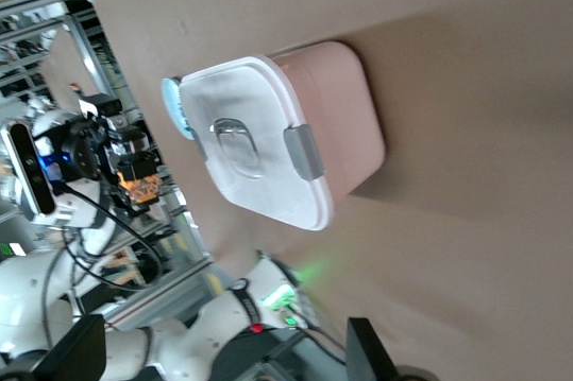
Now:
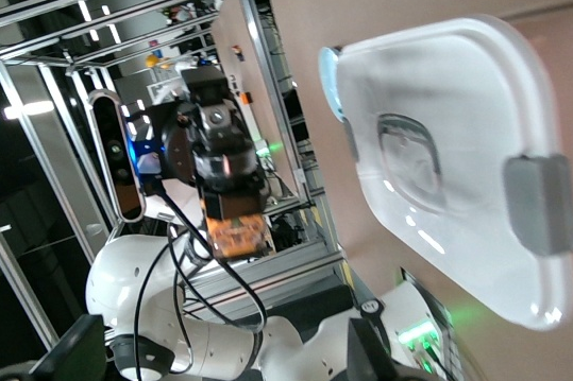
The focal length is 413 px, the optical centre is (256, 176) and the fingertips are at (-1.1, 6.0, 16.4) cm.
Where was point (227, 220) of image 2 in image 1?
[137, 180]
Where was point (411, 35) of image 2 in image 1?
[223, 67]
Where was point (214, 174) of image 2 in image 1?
[126, 153]
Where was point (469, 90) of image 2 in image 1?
[257, 95]
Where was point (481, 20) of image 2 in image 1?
[256, 57]
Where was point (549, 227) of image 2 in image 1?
[309, 163]
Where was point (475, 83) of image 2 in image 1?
[259, 90]
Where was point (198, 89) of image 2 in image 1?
[102, 107]
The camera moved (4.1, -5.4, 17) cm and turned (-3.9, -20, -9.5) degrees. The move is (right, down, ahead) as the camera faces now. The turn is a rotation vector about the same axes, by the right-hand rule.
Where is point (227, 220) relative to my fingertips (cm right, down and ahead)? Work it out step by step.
Same point in image 1: (137, 180)
Lens distortion: small
Without the rotation = (137, 180) rotated by (3.9, 20, 9.5) degrees = (287, 145)
Disparity in y = 145 - 220 = -75 px
Pixels from centre = 145 - 176 = -31 px
Depth = (focal length * move down - pixels from centre * move ahead) / disparity = (413 * (-5.4) - (-31) * 17) / (-75) = (-2230.2 - (-527)) / (-75) = -1703.2 / (-75) = 22.7 cm
Right of the camera = (x - centre x) * depth / focal length = (227 - 256) * 22.7 / 413 = -1.6 cm
Down from the camera = (y - centre y) * depth / focal length = (220 - 176) * 22.7 / 413 = 2.4 cm
Offset = (right, down, depth) - fingertips = (-1.6, 2.4, 22.7) - (-1.1, 6.0, 16.4) = (-0.5, -3.6, 6.3) cm
Is that point where the fingertips would close? no
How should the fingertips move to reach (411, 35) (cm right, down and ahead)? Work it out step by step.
Same point in image 1: (223, 67)
Lens distortion: small, but the shift is too small to rely on once the turn is undone
Depth: about 32.2 cm
Right of the camera: about 12.2 cm
Down from the camera: about -11.1 cm
Offset = (right, down, depth) - fingertips = (12.2, -11.1, 32.2) - (-1.1, 6.0, 16.4) = (13.3, -17.1, 15.8) cm
Is that point where the fingertips would close? no
